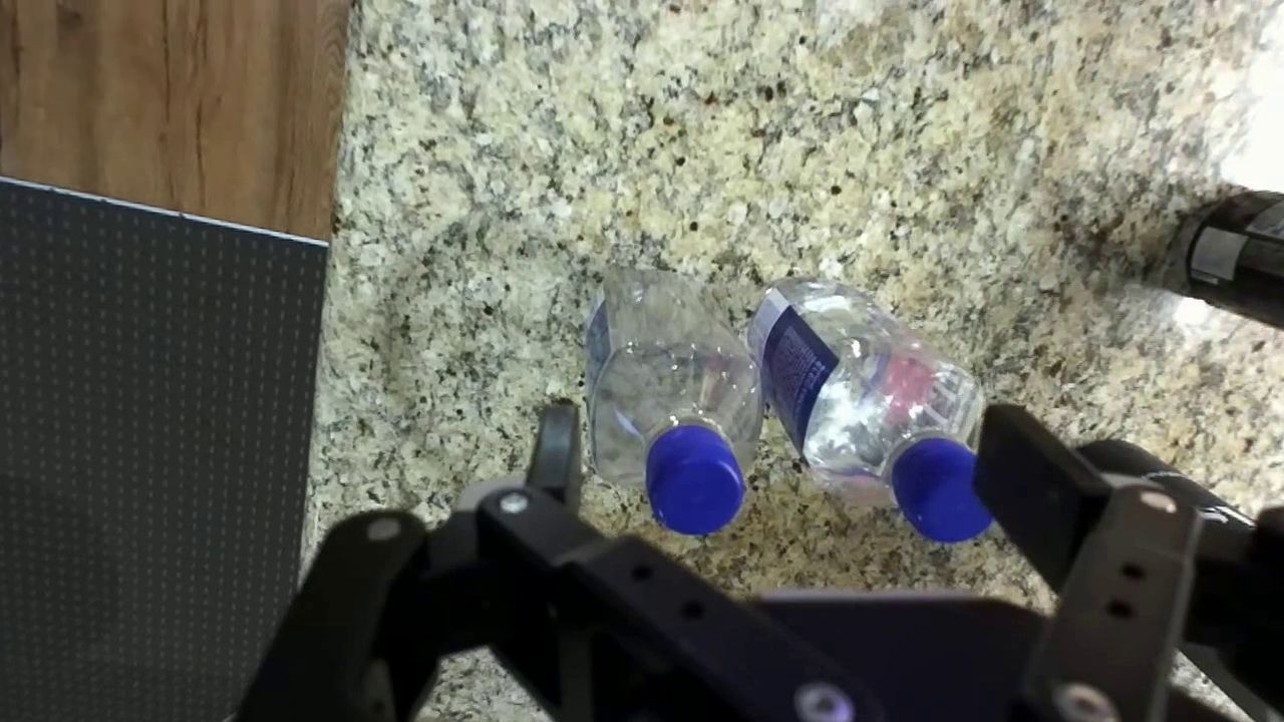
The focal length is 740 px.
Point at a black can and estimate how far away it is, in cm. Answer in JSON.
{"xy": [1232, 234], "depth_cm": 36.8}
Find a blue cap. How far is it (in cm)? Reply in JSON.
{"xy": [693, 469], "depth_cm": 22.5}
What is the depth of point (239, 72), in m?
1.100
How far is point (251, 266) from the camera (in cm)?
119.6
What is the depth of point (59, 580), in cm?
137.3
